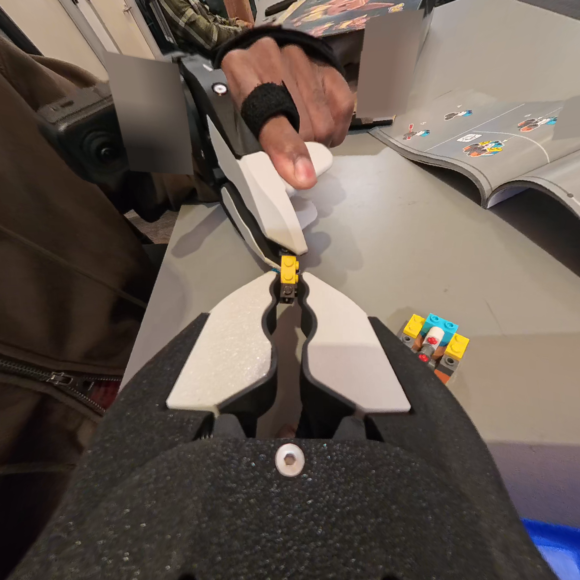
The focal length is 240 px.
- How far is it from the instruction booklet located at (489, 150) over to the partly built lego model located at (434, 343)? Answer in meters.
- The real-world distance between the instruction booklet located at (489, 150) and the partly built lego model located at (434, 343) is approximately 0.194 meters.
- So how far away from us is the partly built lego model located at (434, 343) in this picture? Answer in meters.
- The partly built lego model located at (434, 343) has a depth from the camera of 0.139 meters.
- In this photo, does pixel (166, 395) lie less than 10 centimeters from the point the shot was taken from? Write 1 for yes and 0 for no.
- 1
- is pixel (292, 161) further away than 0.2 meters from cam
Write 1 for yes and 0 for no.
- 0
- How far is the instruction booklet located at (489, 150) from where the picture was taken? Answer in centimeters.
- Seen from the camera, the instruction booklet located at (489, 150) lies at a depth of 21.4 centimeters.
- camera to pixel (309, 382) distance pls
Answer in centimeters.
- Pixel (309, 382) has a depth from the camera of 7.1 centimeters.
